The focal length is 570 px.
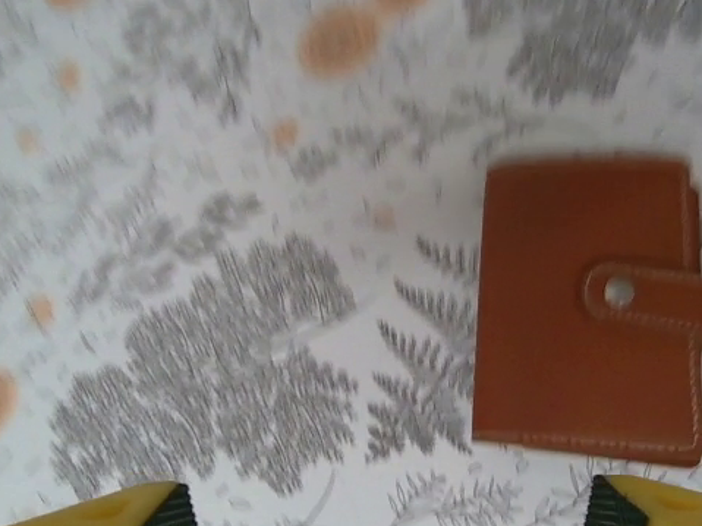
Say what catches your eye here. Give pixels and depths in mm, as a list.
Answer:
- table [205, 156]: 282 mm

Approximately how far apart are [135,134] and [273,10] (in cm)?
9.4

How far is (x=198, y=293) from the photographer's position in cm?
26.1

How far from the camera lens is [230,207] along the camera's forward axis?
0.27m

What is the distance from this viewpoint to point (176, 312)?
262 millimetres

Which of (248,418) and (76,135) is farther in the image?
(76,135)

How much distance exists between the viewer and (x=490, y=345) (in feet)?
0.65

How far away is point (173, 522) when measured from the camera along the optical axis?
0.09 meters

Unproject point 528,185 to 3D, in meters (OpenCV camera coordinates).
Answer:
(0.066, -0.029, 0.212)

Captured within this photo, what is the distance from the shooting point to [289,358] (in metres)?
0.24

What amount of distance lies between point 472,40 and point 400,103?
0.140 ft

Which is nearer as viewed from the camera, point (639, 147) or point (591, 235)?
point (591, 235)

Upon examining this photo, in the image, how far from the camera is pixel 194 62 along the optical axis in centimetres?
30.2

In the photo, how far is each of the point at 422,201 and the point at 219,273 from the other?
0.316ft

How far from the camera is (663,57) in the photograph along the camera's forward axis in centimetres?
22.8

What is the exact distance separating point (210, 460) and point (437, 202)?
0.14 meters

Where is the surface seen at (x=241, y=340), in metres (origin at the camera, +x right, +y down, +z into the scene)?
(-0.047, 0.034, 0.248)

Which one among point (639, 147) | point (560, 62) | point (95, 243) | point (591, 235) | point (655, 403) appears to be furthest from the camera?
point (95, 243)
